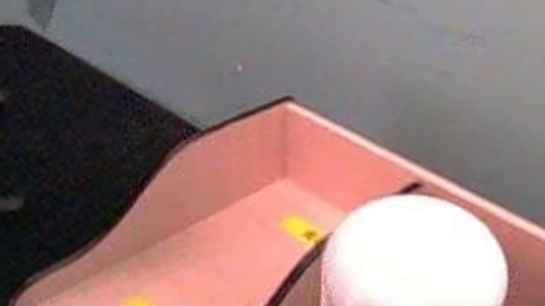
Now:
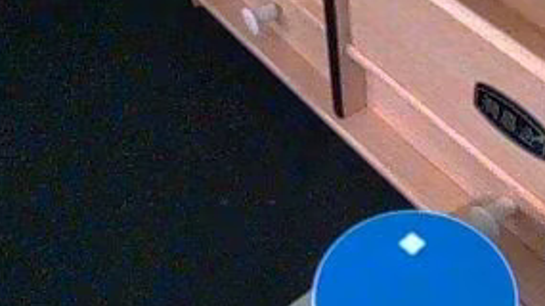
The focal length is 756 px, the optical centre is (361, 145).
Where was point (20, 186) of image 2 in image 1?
out of view
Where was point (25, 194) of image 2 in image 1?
out of view
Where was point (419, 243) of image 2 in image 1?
out of view
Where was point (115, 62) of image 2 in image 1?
out of view
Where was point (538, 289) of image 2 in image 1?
out of view
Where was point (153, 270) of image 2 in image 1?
out of view
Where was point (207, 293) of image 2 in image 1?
out of view
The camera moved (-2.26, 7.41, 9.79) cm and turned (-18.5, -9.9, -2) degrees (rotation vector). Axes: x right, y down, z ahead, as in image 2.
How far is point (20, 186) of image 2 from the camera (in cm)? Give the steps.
In image 1: out of view, so can't triangulate
Depth by eye ≈ 29.5 cm
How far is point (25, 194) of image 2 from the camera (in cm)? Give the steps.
In image 1: out of view, so can't triangulate
Depth by eye ≈ 29.3 cm
